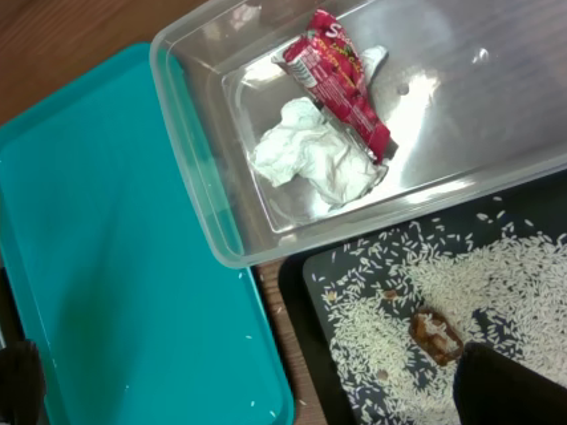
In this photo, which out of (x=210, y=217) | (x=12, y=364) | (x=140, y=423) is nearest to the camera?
(x=12, y=364)

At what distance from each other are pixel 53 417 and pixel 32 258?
18.7 cm

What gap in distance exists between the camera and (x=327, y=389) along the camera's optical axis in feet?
1.258

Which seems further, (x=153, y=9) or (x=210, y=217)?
(x=153, y=9)

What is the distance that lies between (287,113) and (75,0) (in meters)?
0.294

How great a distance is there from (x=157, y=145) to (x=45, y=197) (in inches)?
6.51

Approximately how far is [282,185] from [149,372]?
0.248 metres

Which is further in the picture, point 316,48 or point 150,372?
point 150,372

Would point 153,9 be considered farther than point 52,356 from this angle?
No

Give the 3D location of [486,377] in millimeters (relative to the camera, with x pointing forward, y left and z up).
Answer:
(87, -39, -32)

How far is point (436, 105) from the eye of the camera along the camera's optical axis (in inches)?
13.69

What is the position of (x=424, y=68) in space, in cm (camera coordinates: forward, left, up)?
(34.9, -11.1, 11.4)

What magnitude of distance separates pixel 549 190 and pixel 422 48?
0.468 ft

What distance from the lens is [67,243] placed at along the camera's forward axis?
47.4 cm

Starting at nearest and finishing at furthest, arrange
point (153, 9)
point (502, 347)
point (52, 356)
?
point (502, 347), point (153, 9), point (52, 356)

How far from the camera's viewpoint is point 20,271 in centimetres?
49.3

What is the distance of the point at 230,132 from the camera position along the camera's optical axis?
0.398 meters

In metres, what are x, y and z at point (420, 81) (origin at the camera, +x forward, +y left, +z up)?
(0.350, -0.108, 0.104)

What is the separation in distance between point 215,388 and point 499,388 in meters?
0.387

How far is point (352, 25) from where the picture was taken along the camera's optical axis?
36.2 centimetres

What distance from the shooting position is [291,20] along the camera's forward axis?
0.366 metres

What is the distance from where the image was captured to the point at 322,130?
34.4cm

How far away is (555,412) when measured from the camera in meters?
0.069
